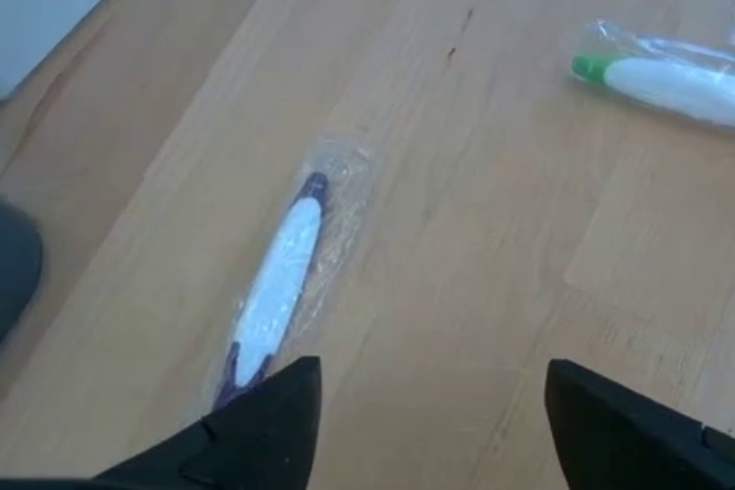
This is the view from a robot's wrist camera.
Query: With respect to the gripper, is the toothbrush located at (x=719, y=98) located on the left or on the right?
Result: Right, judging by the image.
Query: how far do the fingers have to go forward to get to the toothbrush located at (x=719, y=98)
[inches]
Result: The toothbrush located at (x=719, y=98) is 3.3 in ahead.
